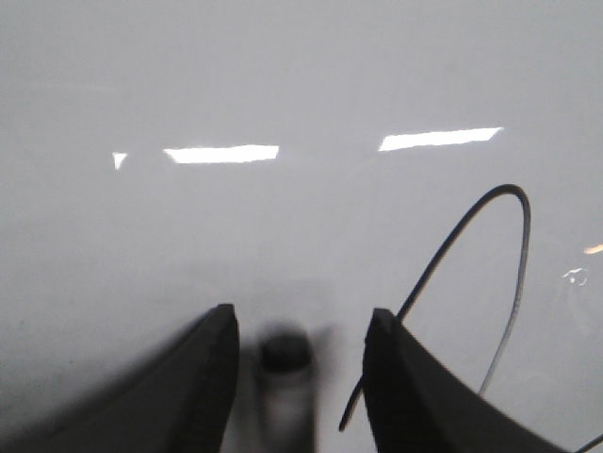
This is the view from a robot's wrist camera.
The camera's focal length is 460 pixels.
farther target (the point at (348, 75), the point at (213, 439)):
point at (348, 75)
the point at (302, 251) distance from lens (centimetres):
11.8
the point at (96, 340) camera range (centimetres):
10.1
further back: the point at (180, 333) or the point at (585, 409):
point at (585, 409)
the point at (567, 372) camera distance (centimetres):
17.3
